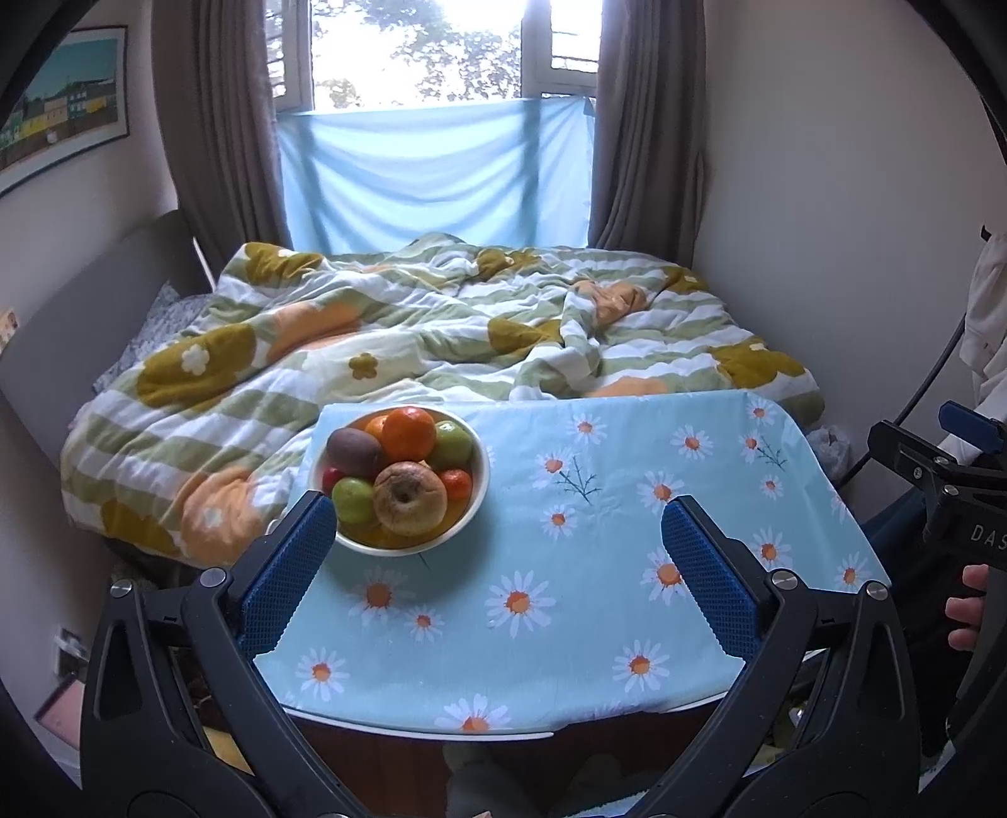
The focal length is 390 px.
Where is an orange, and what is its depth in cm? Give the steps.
Position in the image: (408, 431)
Opposite edges: (381, 433), (435, 435)
Apparent span = sqrt((435 - 381)^2 + (435 - 433)^2) = 54 px
True span ≈ 5.5 cm
Distance = focal length * true span / apparent span = 390 * 5.5 / 54 = 39.7 cm
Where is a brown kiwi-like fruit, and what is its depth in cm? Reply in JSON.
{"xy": [355, 445], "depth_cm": 36.9}
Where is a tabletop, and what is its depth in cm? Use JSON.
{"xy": [629, 604], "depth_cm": 30.9}
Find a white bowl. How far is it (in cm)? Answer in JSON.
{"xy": [482, 465], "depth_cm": 40.0}
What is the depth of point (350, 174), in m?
1.32
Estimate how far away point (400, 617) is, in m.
0.30
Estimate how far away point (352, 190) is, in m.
1.37
